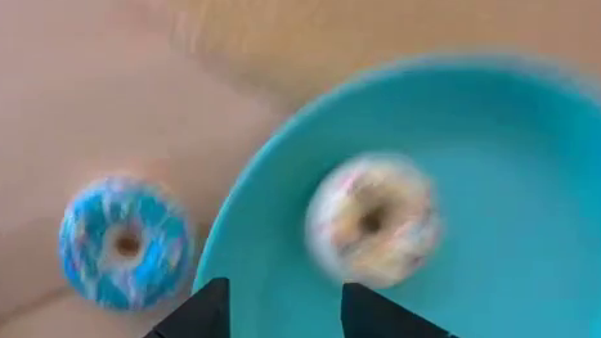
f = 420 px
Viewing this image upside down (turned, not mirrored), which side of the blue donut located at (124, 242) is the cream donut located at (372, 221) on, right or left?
left

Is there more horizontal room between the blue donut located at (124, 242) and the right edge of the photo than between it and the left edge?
yes

